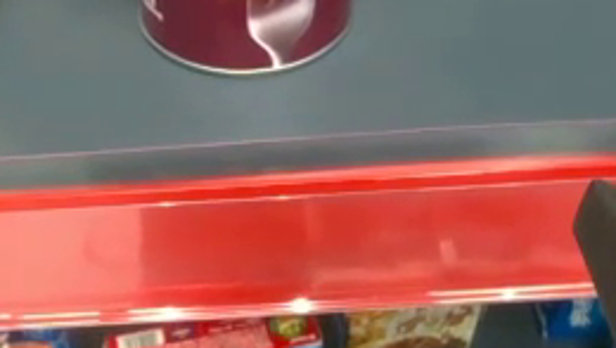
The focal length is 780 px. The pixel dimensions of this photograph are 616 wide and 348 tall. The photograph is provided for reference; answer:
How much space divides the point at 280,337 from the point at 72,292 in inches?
12.87

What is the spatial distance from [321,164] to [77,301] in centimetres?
7.7

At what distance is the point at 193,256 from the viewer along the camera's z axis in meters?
0.205

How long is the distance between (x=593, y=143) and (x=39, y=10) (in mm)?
172

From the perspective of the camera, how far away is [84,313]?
206mm

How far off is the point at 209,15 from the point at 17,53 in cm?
6.4

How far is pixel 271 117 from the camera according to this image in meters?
0.219

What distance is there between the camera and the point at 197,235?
0.203 meters

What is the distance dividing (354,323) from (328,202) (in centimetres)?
35.9

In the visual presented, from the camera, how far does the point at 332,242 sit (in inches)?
8.26

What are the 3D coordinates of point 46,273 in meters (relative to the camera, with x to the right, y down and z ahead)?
(-0.070, 0.026, 0.200)

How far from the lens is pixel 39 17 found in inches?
9.63

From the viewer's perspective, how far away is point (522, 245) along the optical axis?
21.9 centimetres

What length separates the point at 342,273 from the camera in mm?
214

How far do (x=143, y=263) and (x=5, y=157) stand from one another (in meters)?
0.048

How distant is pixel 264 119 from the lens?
0.715 ft

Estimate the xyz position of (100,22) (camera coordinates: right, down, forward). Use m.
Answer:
(-0.066, -0.048, 0.244)

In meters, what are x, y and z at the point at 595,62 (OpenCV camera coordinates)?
(0.083, -0.032, 0.242)
